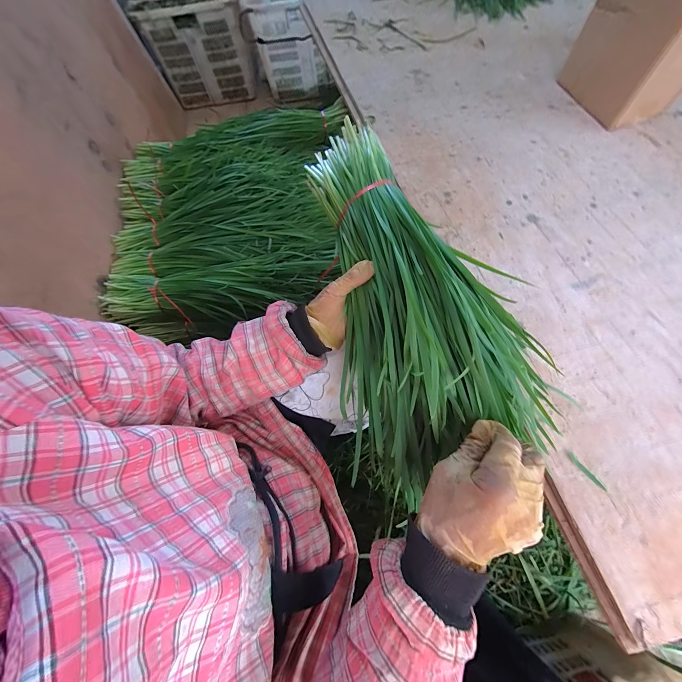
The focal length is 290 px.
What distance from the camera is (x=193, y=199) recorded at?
0.733m

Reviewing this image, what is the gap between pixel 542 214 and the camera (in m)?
0.550

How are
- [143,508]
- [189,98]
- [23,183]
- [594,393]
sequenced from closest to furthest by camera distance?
1. [143,508]
2. [594,393]
3. [23,183]
4. [189,98]

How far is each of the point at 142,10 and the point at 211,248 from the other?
4.156 feet

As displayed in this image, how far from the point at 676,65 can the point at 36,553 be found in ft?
3.465

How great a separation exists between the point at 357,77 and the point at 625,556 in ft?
3.682

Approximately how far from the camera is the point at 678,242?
0.509 metres

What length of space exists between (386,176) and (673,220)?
0.581m

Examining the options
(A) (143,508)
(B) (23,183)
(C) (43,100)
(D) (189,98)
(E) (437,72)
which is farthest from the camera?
(D) (189,98)

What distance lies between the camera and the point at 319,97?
1422mm

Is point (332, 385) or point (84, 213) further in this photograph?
point (84, 213)

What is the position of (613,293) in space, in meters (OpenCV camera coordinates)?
(0.443, -0.077, 0.473)

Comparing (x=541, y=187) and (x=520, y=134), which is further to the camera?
(x=520, y=134)

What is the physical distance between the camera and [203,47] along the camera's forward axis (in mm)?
1239

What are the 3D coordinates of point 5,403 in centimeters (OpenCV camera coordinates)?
(-17.6, 3.3, 15.2)

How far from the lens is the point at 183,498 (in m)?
0.228

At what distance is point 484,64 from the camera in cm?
78.7

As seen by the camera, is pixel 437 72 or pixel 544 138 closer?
pixel 544 138

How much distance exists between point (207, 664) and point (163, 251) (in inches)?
28.62

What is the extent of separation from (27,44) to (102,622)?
1094 millimetres

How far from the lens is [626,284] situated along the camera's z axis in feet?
1.572

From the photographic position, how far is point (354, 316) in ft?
1.160

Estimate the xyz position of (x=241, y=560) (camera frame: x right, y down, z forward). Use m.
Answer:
(-0.072, 0.158, 0.209)
